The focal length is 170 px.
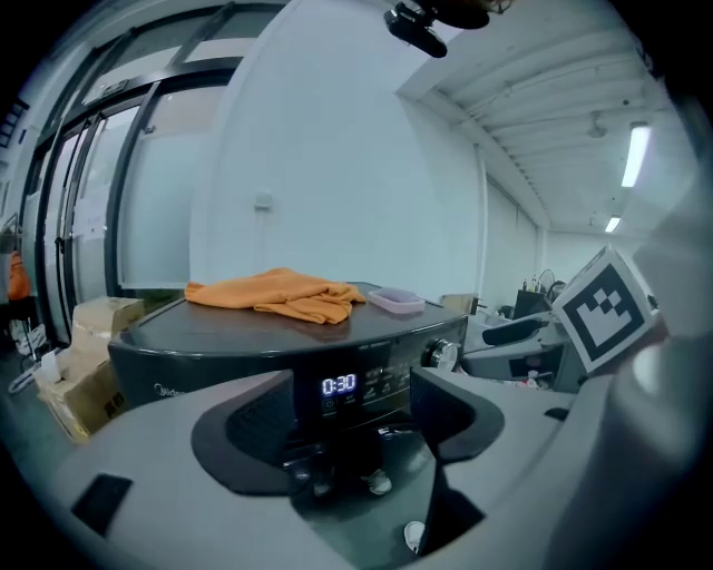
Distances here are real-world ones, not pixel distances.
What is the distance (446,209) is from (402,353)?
140.9 cm

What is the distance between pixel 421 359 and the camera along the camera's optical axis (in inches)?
9.26

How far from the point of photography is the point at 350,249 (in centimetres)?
96.8

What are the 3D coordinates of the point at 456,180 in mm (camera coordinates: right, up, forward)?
(894, 956, 1236)

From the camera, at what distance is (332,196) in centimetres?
87.4

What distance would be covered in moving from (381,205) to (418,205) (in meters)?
0.314

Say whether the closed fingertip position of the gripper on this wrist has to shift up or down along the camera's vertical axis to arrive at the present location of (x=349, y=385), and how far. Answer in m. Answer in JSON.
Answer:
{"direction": "down", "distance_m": 0.065}

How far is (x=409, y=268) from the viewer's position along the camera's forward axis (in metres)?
1.151

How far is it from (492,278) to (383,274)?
193.4cm

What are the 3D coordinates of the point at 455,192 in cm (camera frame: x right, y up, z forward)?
(86.5, 83.8, 124.2)

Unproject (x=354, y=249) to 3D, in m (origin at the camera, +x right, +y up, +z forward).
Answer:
(-0.011, 0.220, 0.978)

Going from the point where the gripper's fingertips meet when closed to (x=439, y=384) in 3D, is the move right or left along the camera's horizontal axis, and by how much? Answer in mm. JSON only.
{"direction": "right", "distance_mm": 28}

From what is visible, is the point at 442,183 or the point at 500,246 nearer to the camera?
the point at 442,183

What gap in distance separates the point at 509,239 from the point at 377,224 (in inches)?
103.15

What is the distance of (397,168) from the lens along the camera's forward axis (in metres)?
0.992

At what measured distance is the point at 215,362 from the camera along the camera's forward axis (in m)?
0.126

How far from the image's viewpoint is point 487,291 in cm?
193.4

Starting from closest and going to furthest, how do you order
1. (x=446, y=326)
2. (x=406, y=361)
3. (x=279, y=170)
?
(x=406, y=361) → (x=446, y=326) → (x=279, y=170)

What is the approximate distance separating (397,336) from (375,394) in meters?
0.084

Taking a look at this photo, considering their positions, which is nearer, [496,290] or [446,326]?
[446,326]

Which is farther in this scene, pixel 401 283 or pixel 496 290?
pixel 496 290

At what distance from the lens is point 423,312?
1.029ft

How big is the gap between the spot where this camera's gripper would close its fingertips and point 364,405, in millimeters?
136

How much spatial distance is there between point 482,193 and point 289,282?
2.081 metres

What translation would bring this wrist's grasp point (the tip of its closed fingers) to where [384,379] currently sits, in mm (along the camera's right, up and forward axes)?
(30, -69, 96)

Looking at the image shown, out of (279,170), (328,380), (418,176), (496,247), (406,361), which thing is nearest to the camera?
(328,380)

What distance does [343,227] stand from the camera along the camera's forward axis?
0.930 metres
